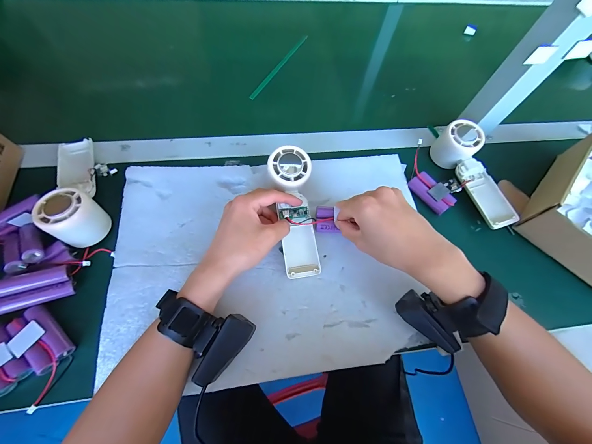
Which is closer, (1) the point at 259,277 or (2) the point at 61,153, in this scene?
(1) the point at 259,277

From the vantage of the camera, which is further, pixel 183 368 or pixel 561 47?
pixel 561 47

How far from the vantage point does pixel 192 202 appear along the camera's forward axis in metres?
0.362

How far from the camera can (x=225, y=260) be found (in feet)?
0.875

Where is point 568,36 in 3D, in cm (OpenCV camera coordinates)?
(30.8, -20.9, 29.5)

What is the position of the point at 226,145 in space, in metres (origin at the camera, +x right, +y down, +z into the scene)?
(-0.111, -0.121, 0.415)

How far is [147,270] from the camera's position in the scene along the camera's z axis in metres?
0.317

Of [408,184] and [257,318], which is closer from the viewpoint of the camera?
[257,318]

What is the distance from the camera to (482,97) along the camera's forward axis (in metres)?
0.397

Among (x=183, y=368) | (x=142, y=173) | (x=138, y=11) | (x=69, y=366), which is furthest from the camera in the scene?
(x=138, y=11)

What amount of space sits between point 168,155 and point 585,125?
743 millimetres

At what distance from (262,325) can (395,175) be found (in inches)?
11.39

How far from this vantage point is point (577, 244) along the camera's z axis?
334 millimetres

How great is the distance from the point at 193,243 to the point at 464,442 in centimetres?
112.5

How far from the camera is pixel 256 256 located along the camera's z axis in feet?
0.918

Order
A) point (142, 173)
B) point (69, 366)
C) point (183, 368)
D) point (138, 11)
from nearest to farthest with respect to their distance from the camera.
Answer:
point (183, 368)
point (69, 366)
point (142, 173)
point (138, 11)

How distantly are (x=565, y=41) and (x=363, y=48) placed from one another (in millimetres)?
560

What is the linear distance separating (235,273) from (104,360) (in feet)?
0.564

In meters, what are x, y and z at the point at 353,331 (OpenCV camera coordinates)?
(0.068, 0.127, 0.304)

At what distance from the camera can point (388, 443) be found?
395mm

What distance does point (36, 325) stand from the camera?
277 mm

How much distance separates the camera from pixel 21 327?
0.276 metres

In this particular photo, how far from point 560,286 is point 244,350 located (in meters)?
0.432
